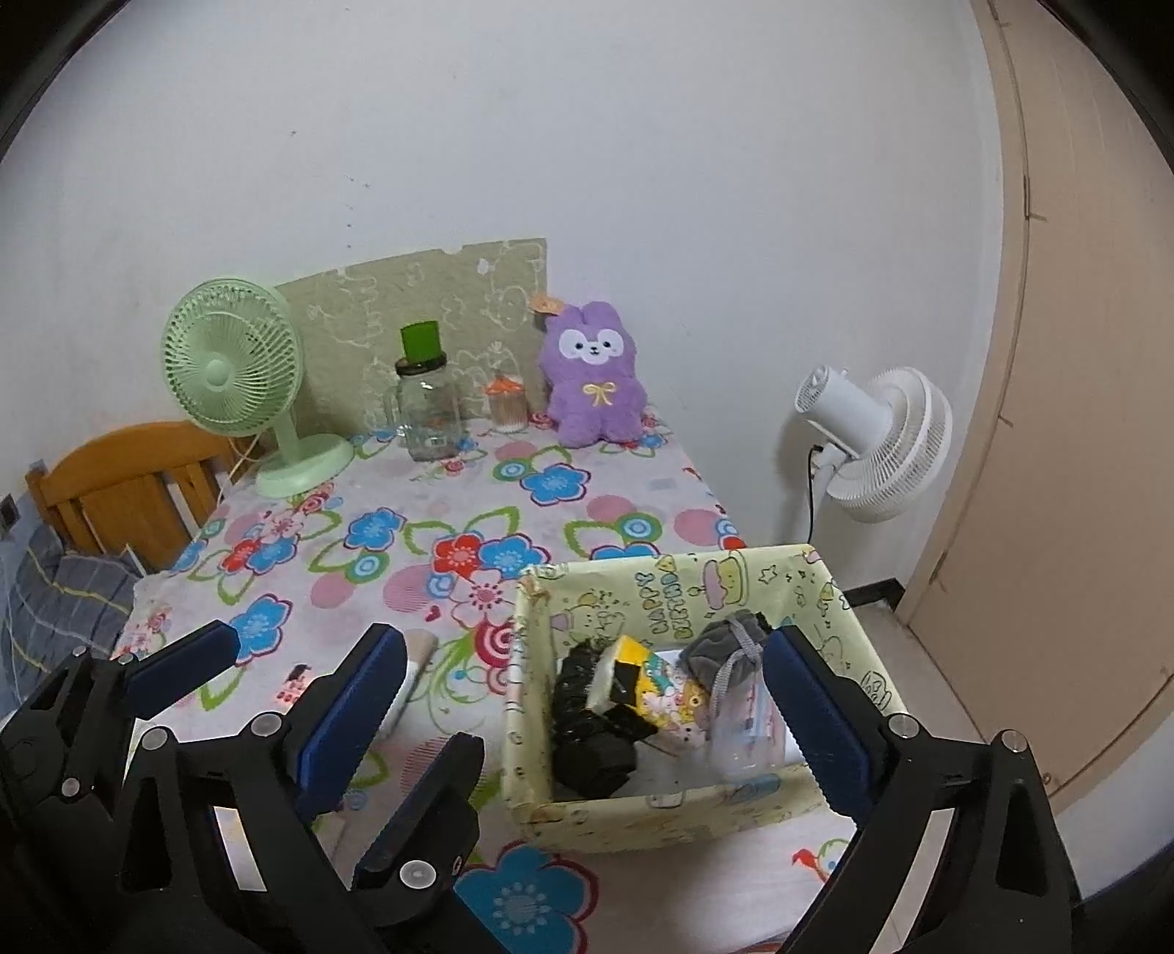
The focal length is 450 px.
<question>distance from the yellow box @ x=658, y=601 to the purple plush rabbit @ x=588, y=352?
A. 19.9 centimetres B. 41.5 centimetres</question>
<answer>B. 41.5 centimetres</answer>
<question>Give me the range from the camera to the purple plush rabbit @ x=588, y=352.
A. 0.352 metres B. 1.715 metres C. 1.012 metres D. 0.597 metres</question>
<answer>D. 0.597 metres</answer>
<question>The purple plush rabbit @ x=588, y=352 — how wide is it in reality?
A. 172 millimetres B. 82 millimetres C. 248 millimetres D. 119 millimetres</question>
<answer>D. 119 millimetres</answer>
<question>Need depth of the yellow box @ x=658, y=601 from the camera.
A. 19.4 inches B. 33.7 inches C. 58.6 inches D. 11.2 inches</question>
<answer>D. 11.2 inches</answer>
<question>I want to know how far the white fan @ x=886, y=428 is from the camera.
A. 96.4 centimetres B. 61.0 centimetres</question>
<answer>B. 61.0 centimetres</answer>
